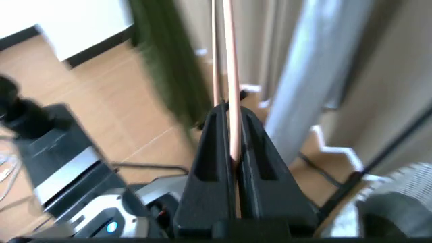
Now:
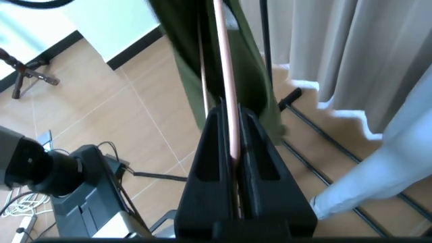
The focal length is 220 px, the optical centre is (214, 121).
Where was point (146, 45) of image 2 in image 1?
[108, 48]
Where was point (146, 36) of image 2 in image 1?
[108, 39]
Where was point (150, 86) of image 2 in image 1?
[109, 85]
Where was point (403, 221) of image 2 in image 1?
[320, 191]
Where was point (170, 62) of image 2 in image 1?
[131, 64]
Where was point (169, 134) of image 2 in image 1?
[127, 128]
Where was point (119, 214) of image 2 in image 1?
[87, 149]
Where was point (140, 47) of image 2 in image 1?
[101, 49]
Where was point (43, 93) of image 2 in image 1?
out of view
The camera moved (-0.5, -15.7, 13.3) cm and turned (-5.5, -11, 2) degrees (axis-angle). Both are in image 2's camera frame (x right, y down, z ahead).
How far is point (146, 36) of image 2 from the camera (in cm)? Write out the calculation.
In image 1: (108, 39)
Lens distortion: small
With the camera's turn undone = (108, 39) rotated by (5.5, 11, -2) degrees = (150, 24)
Parallax in y = 24 - 36 = -12 px
Pixels from centre = 24 - 121 = -97 px
Depth = (focal length * move down - pixels from centre * move ahead) / parallax = (220 * (-15.7) - (-97) * 13.3) / (-12) = (-3454 - (-1290.1)) / (-12) = -2163.9 / (-12) = 180.3 cm
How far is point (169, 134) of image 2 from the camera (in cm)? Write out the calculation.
In image 1: (127, 128)
Lens distortion: small
With the camera's turn undone = (127, 128) rotated by (5.5, 11, -2) degrees = (173, 109)
Parallax in y = 109 - 134 = -25 px
Pixels from centre = 109 - 121 = -12 px
Depth = (focal length * move down - pixels from centre * move ahead) / parallax = (220 * (-15.7) - (-12) * 13.3) / (-25) = (-3454 - (-159.6)) / (-25) = -3294.4 / (-25) = 131.8 cm
